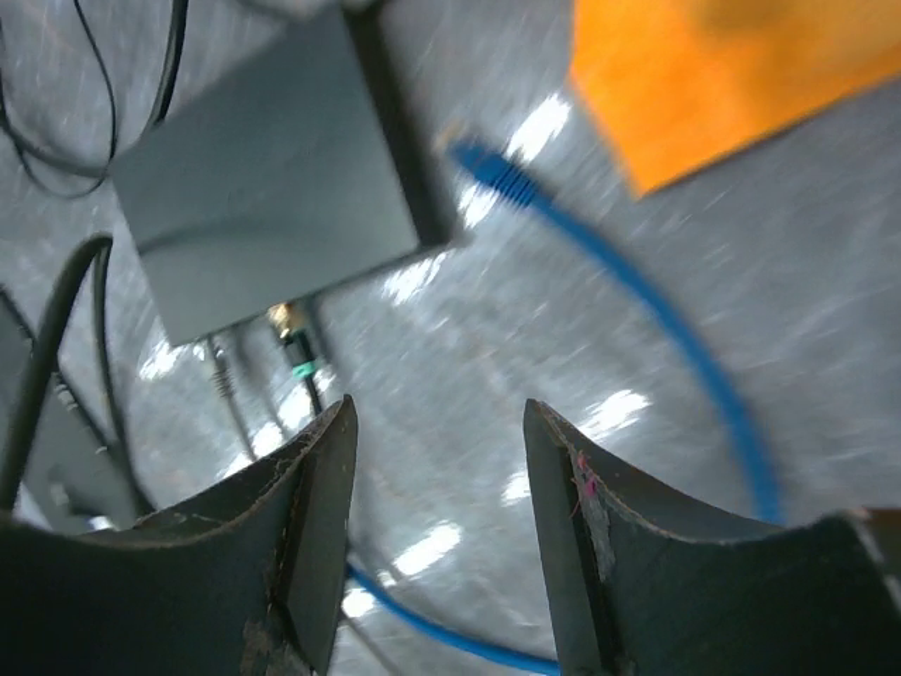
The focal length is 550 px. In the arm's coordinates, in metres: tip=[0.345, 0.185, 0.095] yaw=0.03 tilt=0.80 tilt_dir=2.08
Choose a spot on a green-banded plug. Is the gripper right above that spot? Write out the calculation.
Green-banded plug: at (292, 338)
Spot straight below the gripper: (529, 357)
Gap right in the picture ≈ -0.110 m
Gap up in the picture ≈ 0.002 m
Picture right, in the arm's axes = (cos(yaw), sin(yaw)) = (cos(0.03), sin(0.03)) = (1.000, 0.030)
Picture up, in the arm's axes = (-sin(yaw), cos(yaw)) = (-0.030, 1.000)
Move = gap right * picture right + gap up * picture up = -0.110 * (1.000, 0.030) + 0.002 * (-0.030, 1.000) = (-0.110, -0.001) m
Target = tip + move = (0.345, 0.185) + (-0.110, -0.001) = (0.235, 0.184) m
Distance to move = sqrt((-0.110)^2 + (-0.001)^2) = 0.110 m
Lined up (within 0.02 m)? 0.110 >= 0.02, so no
